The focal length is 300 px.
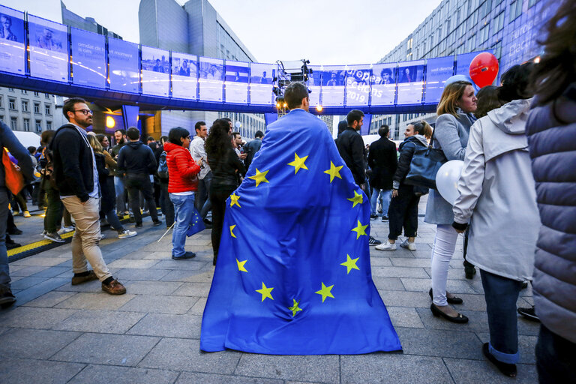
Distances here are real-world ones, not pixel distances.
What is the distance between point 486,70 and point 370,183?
10.6 feet

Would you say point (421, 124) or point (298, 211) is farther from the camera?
point (421, 124)

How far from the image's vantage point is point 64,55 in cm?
1836

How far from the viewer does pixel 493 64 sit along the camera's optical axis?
4.56m

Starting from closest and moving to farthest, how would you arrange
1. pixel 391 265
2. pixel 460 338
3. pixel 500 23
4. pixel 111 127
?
pixel 460 338, pixel 391 265, pixel 111 127, pixel 500 23

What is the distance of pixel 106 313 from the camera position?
2930 mm

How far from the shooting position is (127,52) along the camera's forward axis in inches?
826

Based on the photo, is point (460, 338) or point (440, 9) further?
point (440, 9)

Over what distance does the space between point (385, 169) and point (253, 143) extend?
3227 mm

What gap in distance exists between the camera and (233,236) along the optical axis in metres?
2.75

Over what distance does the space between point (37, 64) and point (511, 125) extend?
76.1ft

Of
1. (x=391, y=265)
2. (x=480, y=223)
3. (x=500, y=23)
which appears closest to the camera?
(x=480, y=223)

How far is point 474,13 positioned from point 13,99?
68.9 meters

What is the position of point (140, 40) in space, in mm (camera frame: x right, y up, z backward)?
(-22705, 23398, -46250)

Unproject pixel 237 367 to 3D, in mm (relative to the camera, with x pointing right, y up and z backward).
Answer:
(-349, -1213, -2070)

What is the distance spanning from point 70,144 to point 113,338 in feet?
6.71

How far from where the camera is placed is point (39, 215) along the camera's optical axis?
8.59 meters

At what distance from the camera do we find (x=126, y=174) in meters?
6.45

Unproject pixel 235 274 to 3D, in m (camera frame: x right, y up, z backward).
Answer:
(-0.46, -0.73, -2.67)

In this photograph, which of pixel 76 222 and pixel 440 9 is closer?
pixel 76 222

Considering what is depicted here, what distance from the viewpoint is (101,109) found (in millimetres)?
28953

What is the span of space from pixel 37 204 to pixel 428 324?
502 inches

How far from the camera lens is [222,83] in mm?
24734
